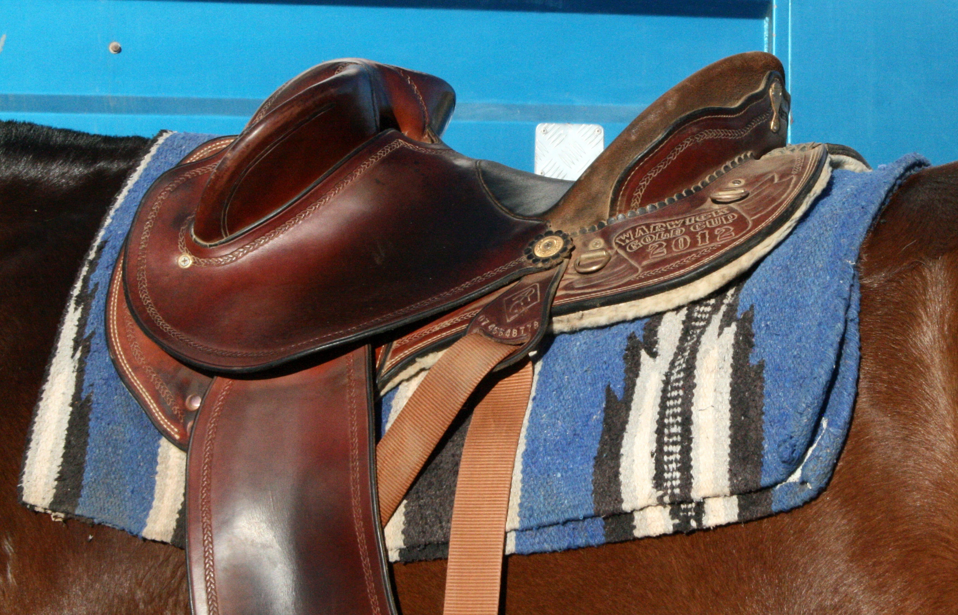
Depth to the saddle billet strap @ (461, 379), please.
727 millimetres
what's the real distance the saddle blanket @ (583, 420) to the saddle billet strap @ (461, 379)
112 millimetres
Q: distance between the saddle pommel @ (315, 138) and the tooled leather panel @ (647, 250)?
330 millimetres
